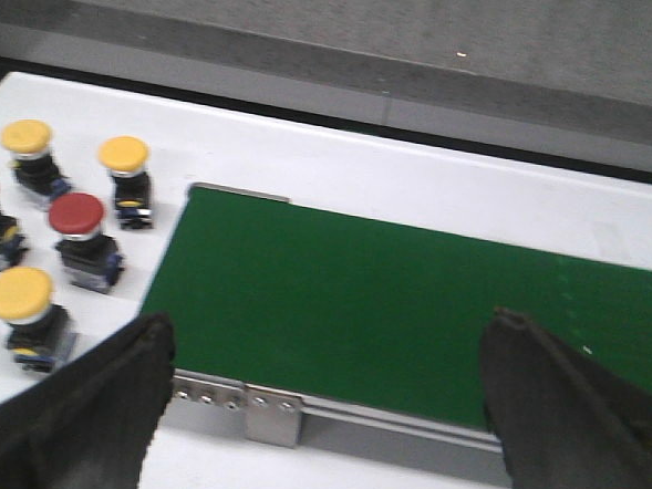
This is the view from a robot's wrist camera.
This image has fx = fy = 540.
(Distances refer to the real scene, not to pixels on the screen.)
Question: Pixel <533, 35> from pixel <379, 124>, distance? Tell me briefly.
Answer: The estimated distance from pixel <379, 124> to pixel <533, 35> is 7.6 inches.

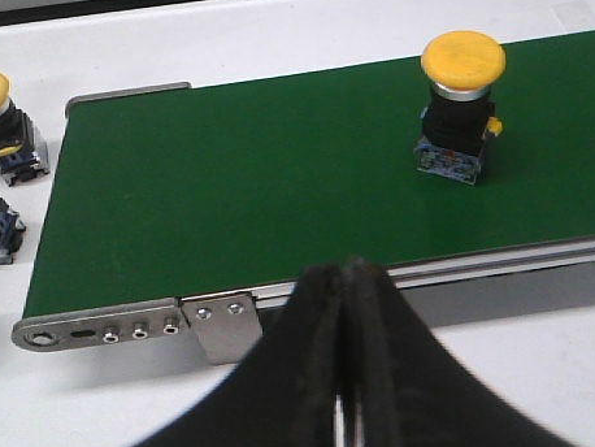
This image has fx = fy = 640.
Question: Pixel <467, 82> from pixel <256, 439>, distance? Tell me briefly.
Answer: The estimated distance from pixel <256, 439> to pixel <467, 82> is 9.5 inches.

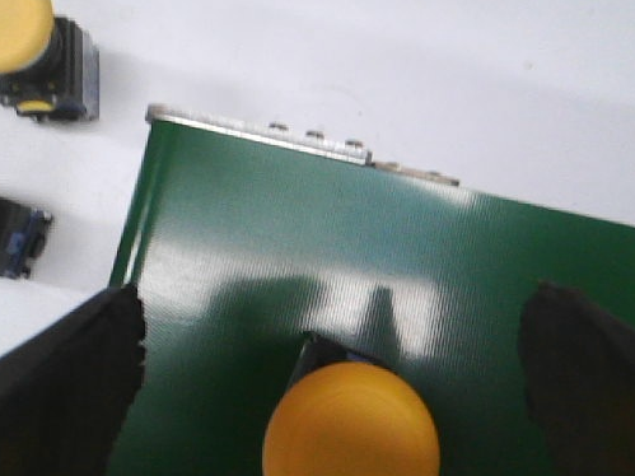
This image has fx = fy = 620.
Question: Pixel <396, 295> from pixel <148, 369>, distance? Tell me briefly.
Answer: The estimated distance from pixel <148, 369> to pixel <396, 295> is 3.3 inches.

